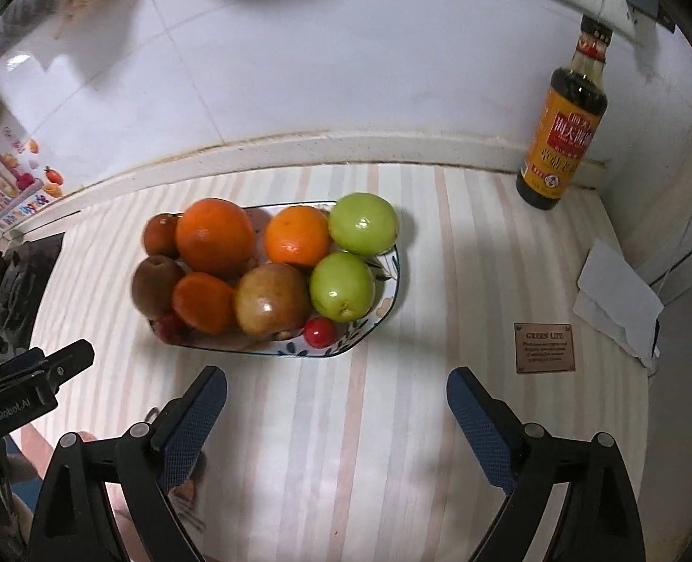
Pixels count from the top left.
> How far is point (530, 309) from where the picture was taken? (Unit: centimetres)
Close to 23.6 cm.
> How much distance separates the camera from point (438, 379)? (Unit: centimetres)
About 22.2 cm.
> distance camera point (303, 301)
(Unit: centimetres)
21.0 cm, roughly.
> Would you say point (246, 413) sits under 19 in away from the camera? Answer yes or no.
yes
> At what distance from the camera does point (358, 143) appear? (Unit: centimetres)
About 31.5 cm from the camera.
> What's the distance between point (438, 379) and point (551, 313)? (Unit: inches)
Somewhere around 5.4 in.
